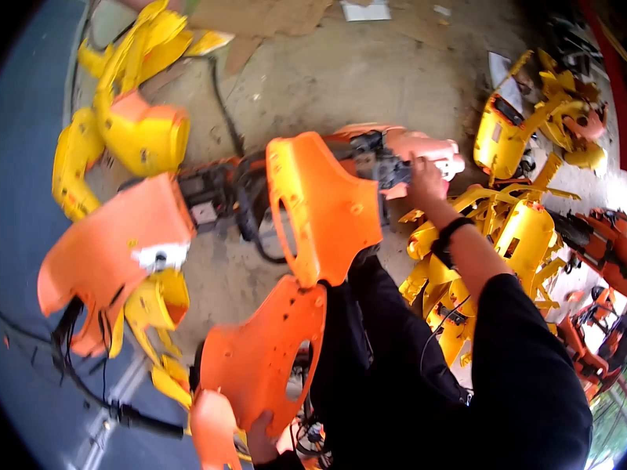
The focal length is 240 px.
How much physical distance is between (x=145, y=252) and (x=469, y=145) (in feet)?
4.295

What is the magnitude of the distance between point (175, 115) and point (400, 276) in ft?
4.060

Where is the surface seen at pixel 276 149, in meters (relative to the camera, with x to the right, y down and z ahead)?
(-0.058, -0.130, 0.349)

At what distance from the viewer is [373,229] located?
0.431 metres

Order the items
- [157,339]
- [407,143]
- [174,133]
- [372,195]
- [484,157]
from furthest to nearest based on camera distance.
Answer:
[157,339] → [484,157] → [174,133] → [407,143] → [372,195]

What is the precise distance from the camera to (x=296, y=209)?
1.463ft

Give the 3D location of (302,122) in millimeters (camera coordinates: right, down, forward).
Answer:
(-53, -483, 956)

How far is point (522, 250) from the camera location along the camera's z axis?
78.9 centimetres

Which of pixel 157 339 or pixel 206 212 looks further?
pixel 157 339

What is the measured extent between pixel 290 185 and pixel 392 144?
32.2cm

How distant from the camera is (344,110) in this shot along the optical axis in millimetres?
920

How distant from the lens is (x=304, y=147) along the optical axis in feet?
1.190

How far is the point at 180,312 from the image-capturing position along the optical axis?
1.151 m

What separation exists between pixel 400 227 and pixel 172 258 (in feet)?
3.182

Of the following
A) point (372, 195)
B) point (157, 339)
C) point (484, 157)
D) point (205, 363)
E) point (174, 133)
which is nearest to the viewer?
point (205, 363)

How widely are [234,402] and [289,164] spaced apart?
40.4cm

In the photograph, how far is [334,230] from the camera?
459mm

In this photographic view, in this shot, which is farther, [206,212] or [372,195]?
[206,212]

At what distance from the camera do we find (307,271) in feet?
1.568

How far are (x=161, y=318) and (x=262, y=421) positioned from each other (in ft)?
3.110

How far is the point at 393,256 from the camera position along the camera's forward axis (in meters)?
1.121

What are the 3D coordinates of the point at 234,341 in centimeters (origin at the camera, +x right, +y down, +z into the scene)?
(-12.9, 17.0, 34.3)
